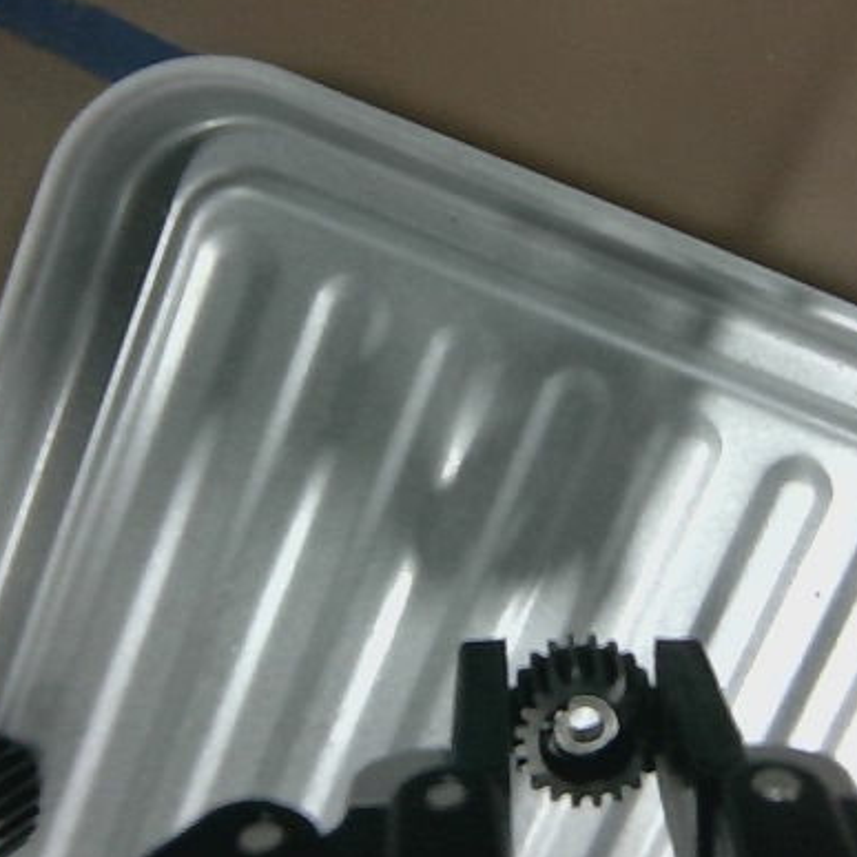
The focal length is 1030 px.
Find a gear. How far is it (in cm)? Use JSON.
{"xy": [581, 692], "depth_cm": 13.8}
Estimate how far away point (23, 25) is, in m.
0.17
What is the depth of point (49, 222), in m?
0.16
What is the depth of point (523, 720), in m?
0.13
